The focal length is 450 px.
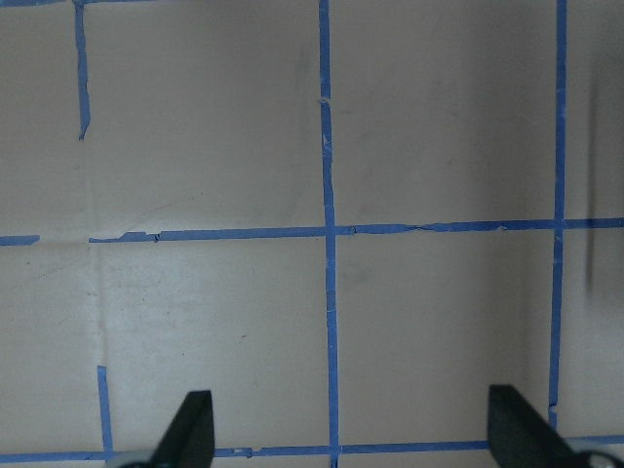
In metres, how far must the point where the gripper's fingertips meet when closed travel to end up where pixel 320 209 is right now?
0.318

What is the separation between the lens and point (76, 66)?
45.4cm

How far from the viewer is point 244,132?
46.0 centimetres

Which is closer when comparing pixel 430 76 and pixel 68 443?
pixel 430 76

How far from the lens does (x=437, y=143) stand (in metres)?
0.461

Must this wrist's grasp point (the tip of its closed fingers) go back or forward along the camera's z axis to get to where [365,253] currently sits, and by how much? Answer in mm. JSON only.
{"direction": "forward", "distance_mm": 311}

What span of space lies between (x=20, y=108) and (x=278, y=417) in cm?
41.6

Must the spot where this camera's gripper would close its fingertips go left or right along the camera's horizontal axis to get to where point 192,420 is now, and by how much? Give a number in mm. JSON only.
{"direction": "left", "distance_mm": 45}

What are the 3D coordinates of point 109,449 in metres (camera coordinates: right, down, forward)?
(-0.222, 0.235, 0.491)

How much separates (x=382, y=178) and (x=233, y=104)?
169 mm

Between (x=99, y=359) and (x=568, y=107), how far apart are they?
552mm

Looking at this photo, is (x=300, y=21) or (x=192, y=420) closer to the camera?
(x=192, y=420)

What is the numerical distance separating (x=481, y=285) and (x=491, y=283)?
0.037ft

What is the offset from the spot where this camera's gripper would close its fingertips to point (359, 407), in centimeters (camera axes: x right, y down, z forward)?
(3.7, 12.8, 32.6)

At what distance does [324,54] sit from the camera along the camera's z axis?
1.484 ft

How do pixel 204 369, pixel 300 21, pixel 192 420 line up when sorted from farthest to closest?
1. pixel 204 369
2. pixel 300 21
3. pixel 192 420

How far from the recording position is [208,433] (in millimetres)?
139

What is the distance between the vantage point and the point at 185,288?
47.5 centimetres

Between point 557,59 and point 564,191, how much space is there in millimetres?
132

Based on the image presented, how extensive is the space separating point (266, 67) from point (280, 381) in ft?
1.069

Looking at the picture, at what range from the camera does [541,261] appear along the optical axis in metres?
0.472

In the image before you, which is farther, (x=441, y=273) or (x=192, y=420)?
(x=441, y=273)

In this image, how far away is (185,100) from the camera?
0.457 m

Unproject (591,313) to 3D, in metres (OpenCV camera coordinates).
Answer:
(0.293, 0.084, 0.477)

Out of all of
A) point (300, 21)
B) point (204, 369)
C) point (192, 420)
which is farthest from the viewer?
point (204, 369)

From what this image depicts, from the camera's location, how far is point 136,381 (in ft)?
1.589

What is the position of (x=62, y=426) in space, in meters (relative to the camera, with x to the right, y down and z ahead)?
(-0.272, 0.209, 0.489)
